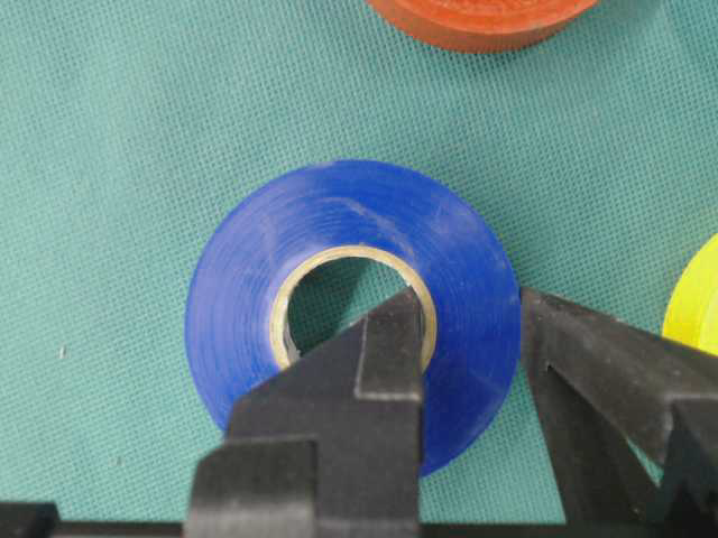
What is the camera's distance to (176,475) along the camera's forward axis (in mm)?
182

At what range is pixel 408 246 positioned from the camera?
0.160 metres

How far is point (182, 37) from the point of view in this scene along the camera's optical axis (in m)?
0.172

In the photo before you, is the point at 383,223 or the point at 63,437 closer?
the point at 383,223

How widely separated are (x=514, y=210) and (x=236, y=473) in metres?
0.122

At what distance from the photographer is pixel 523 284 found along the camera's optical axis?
181 millimetres

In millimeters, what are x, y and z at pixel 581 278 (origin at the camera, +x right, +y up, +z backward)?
(56, 0, -181)

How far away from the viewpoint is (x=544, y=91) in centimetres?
17.6

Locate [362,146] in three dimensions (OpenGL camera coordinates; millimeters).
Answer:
(2, 32, -176)

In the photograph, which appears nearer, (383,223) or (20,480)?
(383,223)

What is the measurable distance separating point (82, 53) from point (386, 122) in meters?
0.074

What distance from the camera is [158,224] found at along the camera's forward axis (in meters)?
0.176

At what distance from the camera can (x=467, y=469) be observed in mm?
185

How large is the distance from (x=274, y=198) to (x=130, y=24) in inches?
2.23

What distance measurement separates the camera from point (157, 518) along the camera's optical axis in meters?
0.187

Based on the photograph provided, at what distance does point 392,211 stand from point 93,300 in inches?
3.01

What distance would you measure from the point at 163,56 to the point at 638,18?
0.114m

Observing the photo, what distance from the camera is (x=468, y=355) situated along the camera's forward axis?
0.536 feet

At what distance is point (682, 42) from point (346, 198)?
9.2 centimetres

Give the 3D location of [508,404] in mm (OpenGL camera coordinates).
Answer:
(39, -31, -184)
